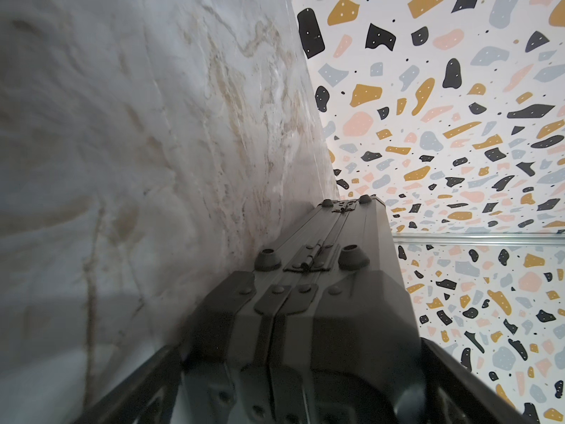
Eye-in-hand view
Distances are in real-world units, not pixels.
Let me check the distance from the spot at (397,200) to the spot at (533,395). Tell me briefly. Roughly 601 mm.
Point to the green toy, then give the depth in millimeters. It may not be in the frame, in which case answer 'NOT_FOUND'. NOT_FOUND
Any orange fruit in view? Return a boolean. false
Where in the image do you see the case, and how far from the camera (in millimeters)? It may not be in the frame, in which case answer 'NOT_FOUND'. (331,257), 142 mm
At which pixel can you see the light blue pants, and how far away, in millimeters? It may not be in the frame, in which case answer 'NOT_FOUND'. NOT_FOUND
